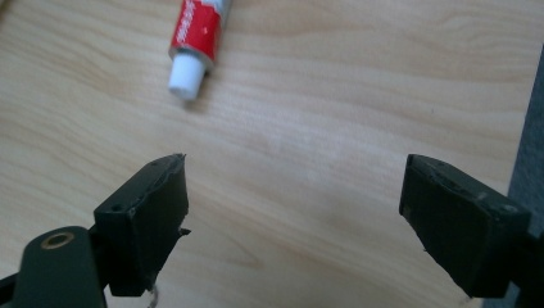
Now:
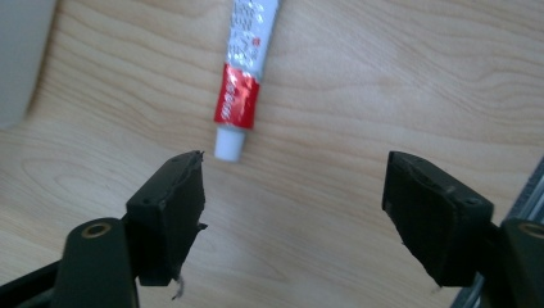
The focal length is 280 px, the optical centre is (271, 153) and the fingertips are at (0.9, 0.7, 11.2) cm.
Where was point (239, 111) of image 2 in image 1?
[197, 32]
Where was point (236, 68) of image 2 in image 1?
out of view
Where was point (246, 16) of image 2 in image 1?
out of view
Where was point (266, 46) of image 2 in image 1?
out of view
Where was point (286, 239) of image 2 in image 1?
[256, 204]
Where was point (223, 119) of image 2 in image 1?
[179, 43]
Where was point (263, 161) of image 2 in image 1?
[226, 108]
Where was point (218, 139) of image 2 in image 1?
[173, 69]
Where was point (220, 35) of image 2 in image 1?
out of view
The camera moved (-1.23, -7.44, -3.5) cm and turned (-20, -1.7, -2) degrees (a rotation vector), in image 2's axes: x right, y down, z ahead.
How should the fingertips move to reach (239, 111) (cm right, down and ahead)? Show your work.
Same point in image 1: (197, 32)
Lens distortion: small
Without the rotation = (197, 32) rotated by (20, 1.7, 2) degrees = (195, -113)
Shift in y = -113 − 111 = -224 px
Pixels from centre = -113 − 153 = -266 px
Depth = (focal length × move down − pixels from centre × move ahead) ÷ shift = (280 × (-7.44) − (-266) × (-3.5)) ÷ (-224) = (-2083.2 − 931) ÷ (-224) = -3014.2 ÷ (-224) = 13.5 cm
Right of the camera = (x − centre x) × depth ÷ focal length = (239 − 271) × 13.5 ÷ 280 = -1.5 cm
Down from the camera = (y − centre y) × depth ÷ focal length = (111 − 153) × 13.5 ÷ 280 = -2.0 cm
Offset = (right, down, depth) − fingertips = (-1.5, -2.0, 13.5) − (0.9, 0.7, 11.2) = (-2.4, -2.7, 2.3) cm
Between the fingers? no
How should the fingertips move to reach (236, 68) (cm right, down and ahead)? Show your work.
Same point in image 1: out of view, so can't triangulate
Depth by eye ≈ 13.4 cm
Right of the camera = (x − centre x) × depth ÷ focal length = (236 − 271) × 13.4 ÷ 280 = -1.7 cm
Down from the camera = (y − centre y) × depth ÷ focal length = (68 − 153) × 13.4 ÷ 280 = -4.1 cm
Offset = (right, down, depth) − fingertips = (-1.7, -4.1, 13.4) − (0.9, 0.7, 11.2) = (-2.6, -4.8, 2.2) cm
Between the fingers? no
